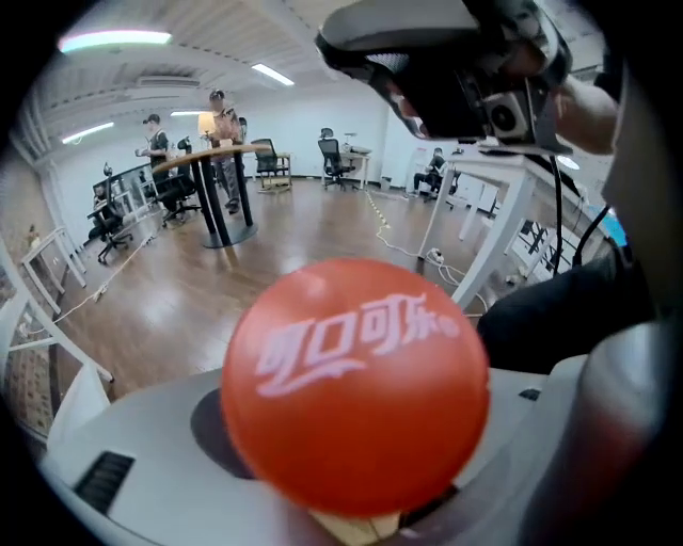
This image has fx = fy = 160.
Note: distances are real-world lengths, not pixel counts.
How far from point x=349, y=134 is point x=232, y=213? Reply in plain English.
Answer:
Straight line: 3.09 m.
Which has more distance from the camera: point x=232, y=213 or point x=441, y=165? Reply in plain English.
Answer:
The farther one is point x=441, y=165.
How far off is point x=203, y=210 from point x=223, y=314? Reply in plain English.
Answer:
Roughly 1.18 m in a straight line.
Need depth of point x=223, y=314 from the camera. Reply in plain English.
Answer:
Roughly 0.69 m.
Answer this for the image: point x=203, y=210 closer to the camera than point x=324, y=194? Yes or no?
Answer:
Yes
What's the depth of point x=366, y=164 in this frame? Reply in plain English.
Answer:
Roughly 3.18 m from the viewpoint.
